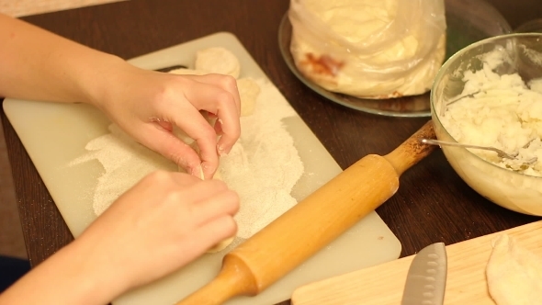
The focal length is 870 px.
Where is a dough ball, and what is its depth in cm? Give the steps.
Location: (218, 62)
Opposite edges: (196, 56), (240, 67)
Size in pixels = √((240 - 196)² + (67 - 56)²) = 45 px
True size ≈ 4.8 cm
Distance from the camera = focal length × true size / size in pixels = 870 × 4.8 / 45 = 92.8 cm
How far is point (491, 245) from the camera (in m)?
0.733
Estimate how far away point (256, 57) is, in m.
0.957
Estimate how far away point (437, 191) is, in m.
0.809
